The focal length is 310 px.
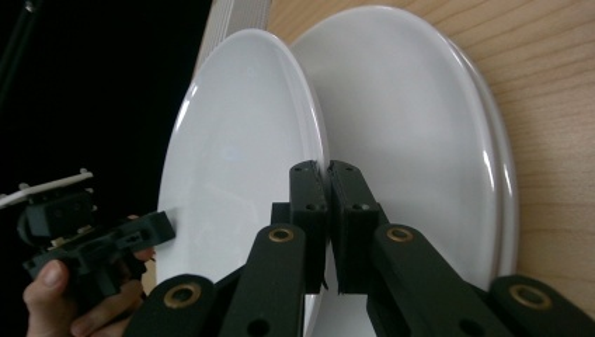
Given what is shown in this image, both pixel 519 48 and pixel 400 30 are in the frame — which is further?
pixel 400 30

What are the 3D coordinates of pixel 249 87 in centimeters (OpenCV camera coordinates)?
(-3.1, -5.2, 19.6)

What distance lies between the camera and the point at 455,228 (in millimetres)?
98

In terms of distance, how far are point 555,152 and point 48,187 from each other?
345 millimetres

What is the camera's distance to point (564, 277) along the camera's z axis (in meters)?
0.077

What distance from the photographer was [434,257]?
6.0 cm

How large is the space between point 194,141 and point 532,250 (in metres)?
0.212

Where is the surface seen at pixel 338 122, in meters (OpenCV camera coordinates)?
(0.022, -0.024, 0.161)

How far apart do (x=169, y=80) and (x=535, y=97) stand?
1248 millimetres

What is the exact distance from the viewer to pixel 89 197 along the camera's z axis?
0.948 feet

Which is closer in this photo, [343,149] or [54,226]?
[343,149]

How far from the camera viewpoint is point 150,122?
3.814 ft

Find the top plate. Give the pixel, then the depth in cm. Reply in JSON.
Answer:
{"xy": [239, 162], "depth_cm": 20.0}

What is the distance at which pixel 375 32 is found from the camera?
13.5cm

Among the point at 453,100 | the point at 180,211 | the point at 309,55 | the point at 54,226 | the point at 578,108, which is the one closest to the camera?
the point at 578,108

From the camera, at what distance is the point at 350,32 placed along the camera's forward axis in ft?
0.492

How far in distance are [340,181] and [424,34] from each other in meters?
0.068

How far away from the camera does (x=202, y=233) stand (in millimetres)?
214
